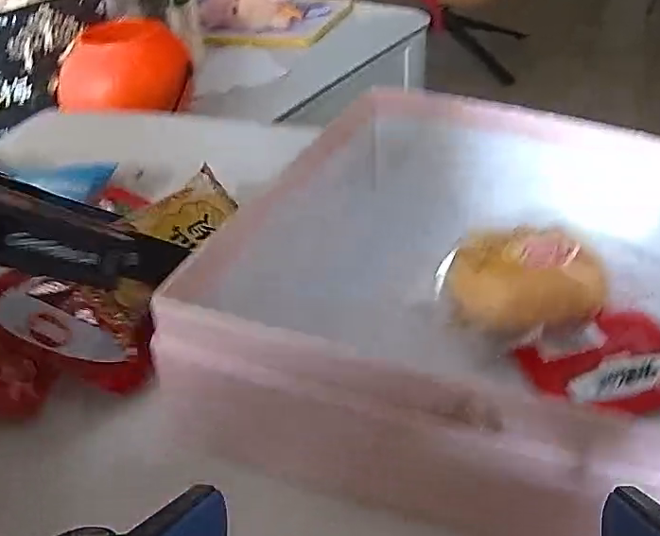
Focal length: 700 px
The red sachet at (609,369) sits 26.8 cm from the camera.
distance from point (497,136) to the bun at (527,276) is roughly 10.1 cm
In this photo, of point (252,410) and the bun at (527,276), the more distant one is the bun at (527,276).
